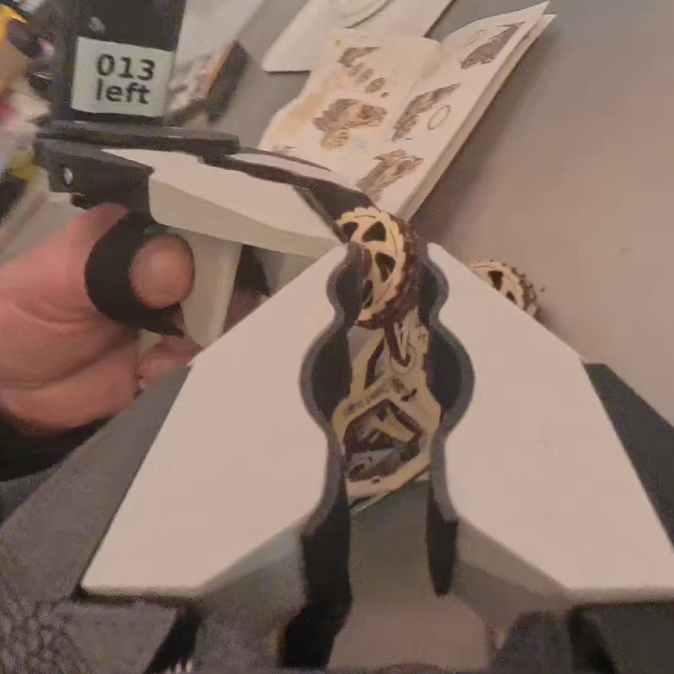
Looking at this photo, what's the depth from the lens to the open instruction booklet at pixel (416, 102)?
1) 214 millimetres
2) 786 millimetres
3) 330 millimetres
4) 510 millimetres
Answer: 3) 330 millimetres
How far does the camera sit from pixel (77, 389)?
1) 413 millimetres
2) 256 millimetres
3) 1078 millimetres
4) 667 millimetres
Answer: 2) 256 millimetres
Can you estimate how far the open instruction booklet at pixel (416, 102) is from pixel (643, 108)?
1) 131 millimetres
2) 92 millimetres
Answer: 1) 131 millimetres
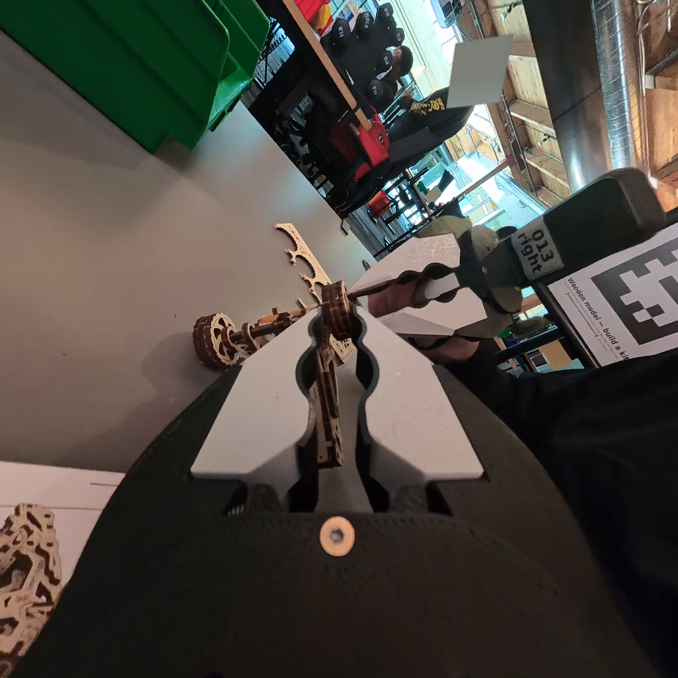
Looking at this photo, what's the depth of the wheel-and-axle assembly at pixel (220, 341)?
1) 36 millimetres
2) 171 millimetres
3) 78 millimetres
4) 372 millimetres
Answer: 2) 171 millimetres
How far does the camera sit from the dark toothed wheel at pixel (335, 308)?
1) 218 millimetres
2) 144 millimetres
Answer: 2) 144 millimetres
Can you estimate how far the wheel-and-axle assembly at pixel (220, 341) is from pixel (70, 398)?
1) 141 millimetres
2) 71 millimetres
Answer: 2) 71 millimetres
